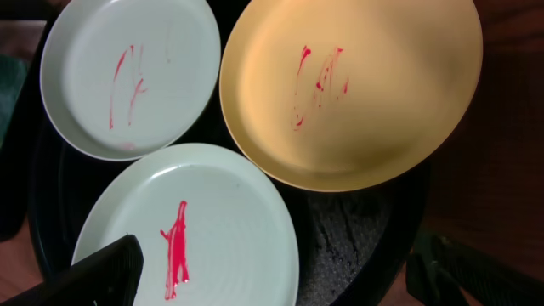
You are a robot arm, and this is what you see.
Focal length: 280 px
* **the yellow plate near (357,85) camera depth:** 8.1 in
* **distant one of point (516,38), point (99,29):** Point (99,29)
* **proximity winner point (38,82) vs point (85,240):** Point (85,240)
* **estimated depth of point (205,17):** 9.9 in
